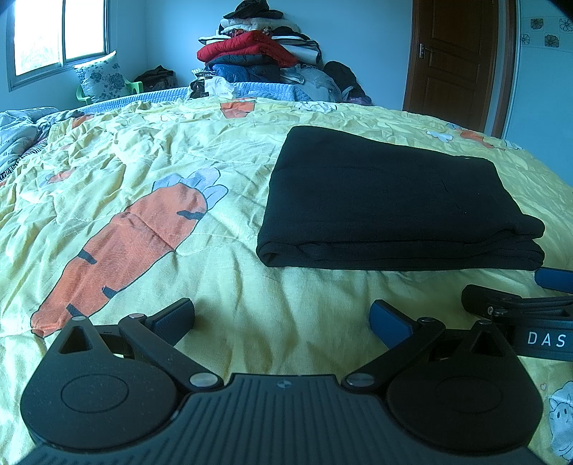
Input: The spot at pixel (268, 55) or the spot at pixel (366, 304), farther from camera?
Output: the spot at pixel (268, 55)
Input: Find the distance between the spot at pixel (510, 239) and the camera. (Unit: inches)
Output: 6.8 inches
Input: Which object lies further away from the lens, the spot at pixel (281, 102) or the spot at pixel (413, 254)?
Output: the spot at pixel (281, 102)
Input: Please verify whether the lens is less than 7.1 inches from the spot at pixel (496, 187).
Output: no
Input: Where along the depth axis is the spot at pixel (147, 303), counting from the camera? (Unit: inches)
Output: 5.9 inches
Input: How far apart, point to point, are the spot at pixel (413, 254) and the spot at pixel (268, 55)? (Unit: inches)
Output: 71.5 inches
